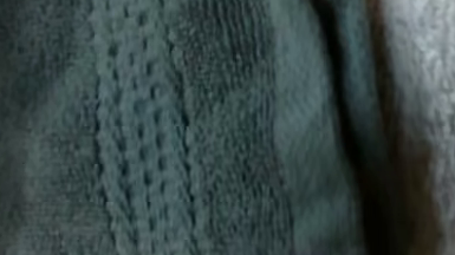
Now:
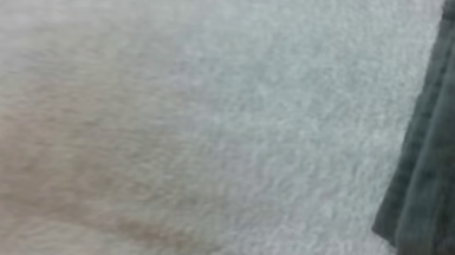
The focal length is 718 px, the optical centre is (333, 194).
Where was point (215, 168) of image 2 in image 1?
out of view
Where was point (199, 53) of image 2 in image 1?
out of view
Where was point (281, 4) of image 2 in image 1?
out of view
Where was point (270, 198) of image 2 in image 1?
out of view
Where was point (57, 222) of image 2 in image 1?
out of view
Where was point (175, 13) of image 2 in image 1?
out of view
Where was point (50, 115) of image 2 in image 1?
out of view
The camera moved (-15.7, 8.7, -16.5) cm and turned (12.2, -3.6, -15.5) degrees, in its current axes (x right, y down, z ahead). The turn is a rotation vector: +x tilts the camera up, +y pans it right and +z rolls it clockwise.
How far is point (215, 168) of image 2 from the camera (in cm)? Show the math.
In image 1: out of view, so can't triangulate
Depth: about 45.9 cm
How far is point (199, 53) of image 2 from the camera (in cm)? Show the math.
In image 1: out of view, so can't triangulate
Depth: about 48.0 cm
